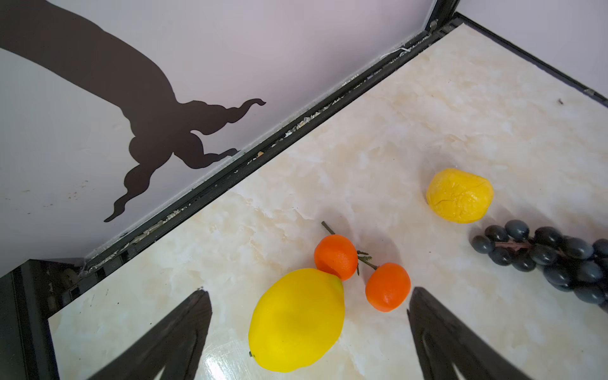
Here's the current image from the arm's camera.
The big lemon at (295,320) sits 3.4 inches from the gripper's fingertips.
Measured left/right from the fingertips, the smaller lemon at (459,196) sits 5.9 inches to the right.
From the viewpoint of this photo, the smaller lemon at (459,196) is 8.1 inches away.
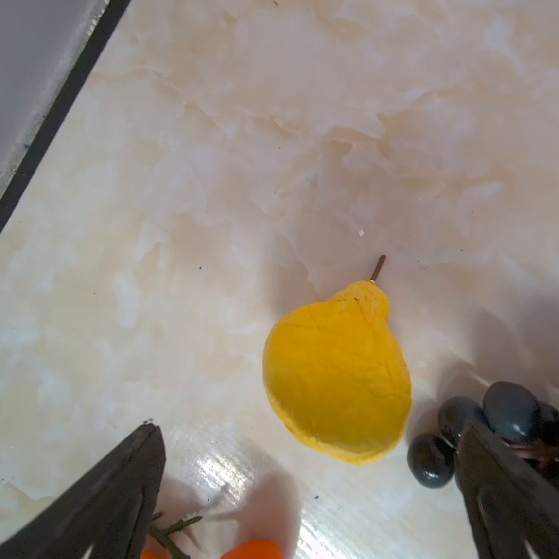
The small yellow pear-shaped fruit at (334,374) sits 0.8 inches from the gripper's fingertips.
